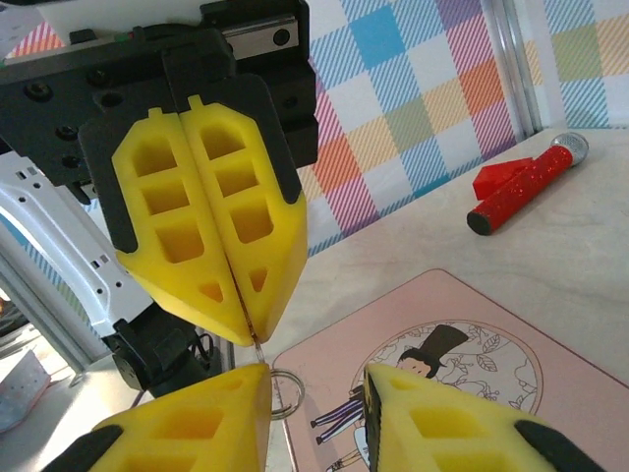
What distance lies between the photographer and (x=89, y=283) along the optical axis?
383 millimetres

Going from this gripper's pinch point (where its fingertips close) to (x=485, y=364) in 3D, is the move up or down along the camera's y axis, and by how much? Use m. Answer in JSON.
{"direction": "down", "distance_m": 0.044}

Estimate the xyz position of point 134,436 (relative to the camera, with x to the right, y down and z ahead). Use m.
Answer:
(-0.028, 0.032, 0.061)

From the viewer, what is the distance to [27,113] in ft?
0.364

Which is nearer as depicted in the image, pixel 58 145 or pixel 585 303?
pixel 58 145

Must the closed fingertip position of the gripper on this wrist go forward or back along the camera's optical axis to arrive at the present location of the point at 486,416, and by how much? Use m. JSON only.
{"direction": "back", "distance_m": 0.027}

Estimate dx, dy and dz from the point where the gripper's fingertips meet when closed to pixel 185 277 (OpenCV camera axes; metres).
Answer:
(-0.033, -0.025, 0.004)

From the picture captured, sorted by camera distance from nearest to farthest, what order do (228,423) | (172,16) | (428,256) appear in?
(228,423) < (172,16) < (428,256)

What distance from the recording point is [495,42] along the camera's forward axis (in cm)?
76.7

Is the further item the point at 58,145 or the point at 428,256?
the point at 428,256

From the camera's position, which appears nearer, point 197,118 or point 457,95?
point 197,118

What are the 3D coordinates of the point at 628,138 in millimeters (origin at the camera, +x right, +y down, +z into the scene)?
(487, -152, 585)

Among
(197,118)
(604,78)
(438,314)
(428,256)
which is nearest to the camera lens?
(197,118)

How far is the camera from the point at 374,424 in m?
0.078

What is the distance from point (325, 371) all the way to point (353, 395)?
0.127ft

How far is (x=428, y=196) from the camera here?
0.727 meters

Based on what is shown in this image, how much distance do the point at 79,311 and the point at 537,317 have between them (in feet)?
2.406

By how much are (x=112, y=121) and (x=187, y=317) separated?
2.23 inches

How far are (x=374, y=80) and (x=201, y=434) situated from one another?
2.483ft

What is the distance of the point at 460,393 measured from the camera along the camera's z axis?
0.074 meters

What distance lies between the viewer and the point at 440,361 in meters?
0.256

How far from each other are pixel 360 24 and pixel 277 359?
62.8 centimetres

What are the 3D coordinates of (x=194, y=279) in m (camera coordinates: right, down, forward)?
(-0.029, 0.011, 0.098)

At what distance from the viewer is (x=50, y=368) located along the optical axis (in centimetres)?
79.5

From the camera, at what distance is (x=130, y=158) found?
101 mm

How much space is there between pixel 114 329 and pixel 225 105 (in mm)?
353

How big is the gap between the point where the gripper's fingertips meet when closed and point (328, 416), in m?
0.186
